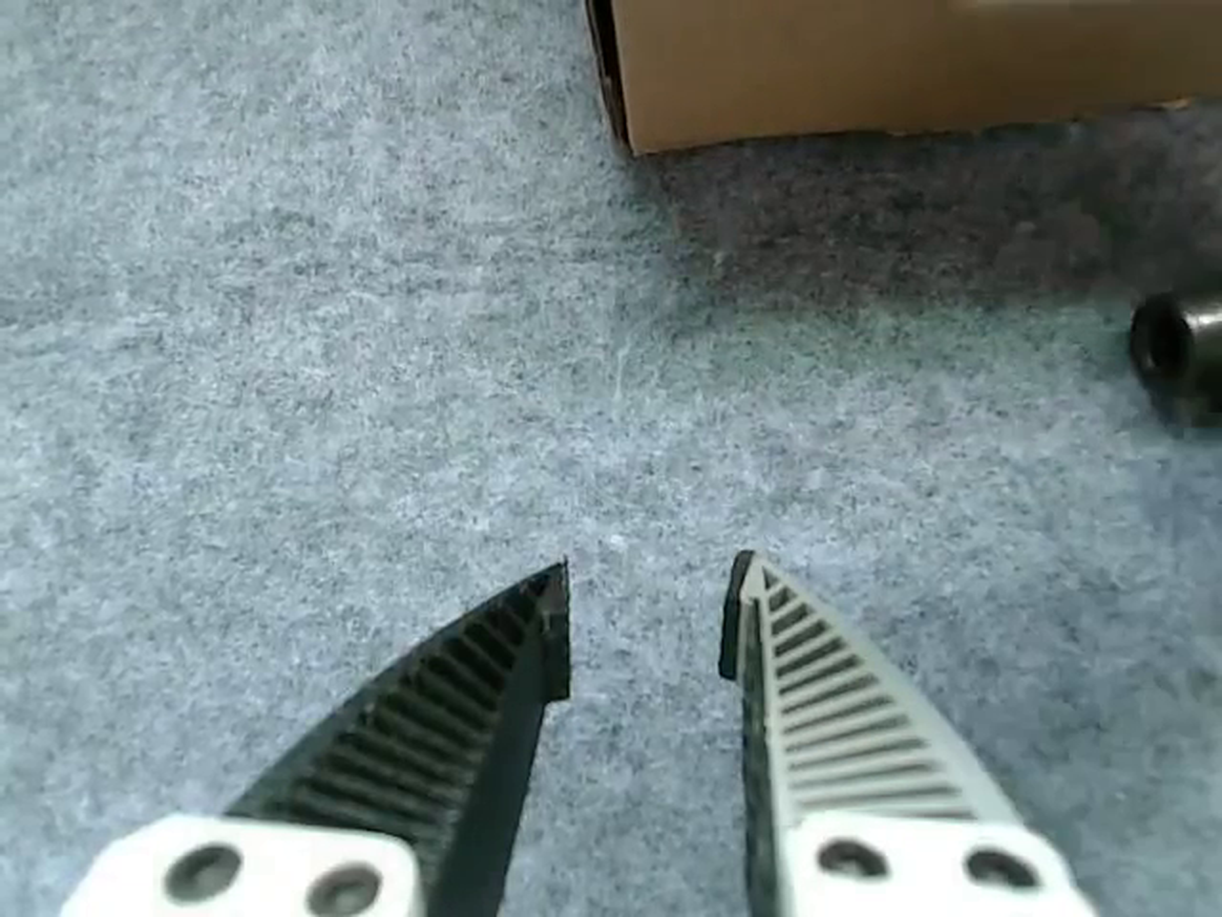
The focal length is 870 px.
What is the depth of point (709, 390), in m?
0.15
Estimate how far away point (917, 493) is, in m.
0.15
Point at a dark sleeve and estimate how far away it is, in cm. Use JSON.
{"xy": [1182, 352], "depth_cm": 14.1}
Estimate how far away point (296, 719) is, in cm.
14.8
